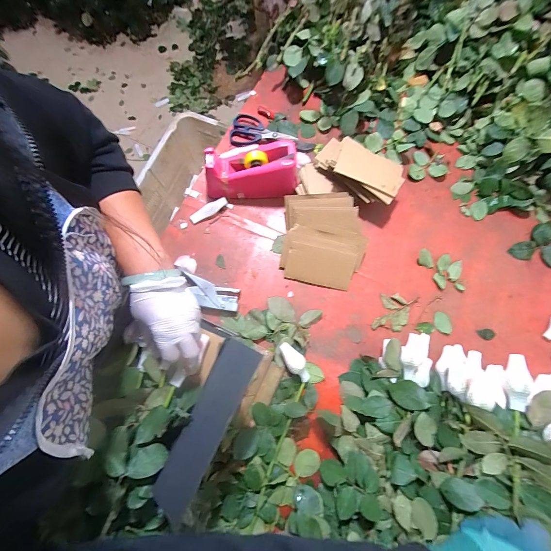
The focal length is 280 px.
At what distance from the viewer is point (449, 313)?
1.948 feet

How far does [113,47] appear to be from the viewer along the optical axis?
1563 millimetres

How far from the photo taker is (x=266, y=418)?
51.2cm

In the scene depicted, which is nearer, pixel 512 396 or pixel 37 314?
pixel 37 314

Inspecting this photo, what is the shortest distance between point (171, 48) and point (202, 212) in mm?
1632

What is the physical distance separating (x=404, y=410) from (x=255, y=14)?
1.861 m

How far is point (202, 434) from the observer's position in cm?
34.6

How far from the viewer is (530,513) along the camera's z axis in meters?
0.349

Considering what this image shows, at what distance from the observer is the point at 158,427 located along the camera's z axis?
38.4 centimetres

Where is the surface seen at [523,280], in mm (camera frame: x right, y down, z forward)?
(541, 11, 609)

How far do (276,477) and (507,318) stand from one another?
567mm

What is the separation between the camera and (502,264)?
2.035 feet

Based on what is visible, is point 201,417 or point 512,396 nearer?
point 201,417

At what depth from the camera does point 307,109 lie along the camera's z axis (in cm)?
76.2

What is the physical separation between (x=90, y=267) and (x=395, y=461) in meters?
0.524

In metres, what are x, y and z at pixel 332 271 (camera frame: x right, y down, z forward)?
(0.122, -0.008, 0.592)

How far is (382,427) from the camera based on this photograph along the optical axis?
0.482 meters

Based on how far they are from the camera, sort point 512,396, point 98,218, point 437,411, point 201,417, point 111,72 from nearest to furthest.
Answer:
point 98,218, point 201,417, point 512,396, point 437,411, point 111,72

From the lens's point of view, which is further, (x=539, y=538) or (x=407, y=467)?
(x=407, y=467)

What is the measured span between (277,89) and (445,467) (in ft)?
2.955

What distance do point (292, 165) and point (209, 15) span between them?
1.712 m

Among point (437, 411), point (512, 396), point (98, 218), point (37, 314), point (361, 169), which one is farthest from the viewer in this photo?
point (361, 169)

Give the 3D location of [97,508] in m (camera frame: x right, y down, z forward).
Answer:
(-0.244, 0.319, 0.382)
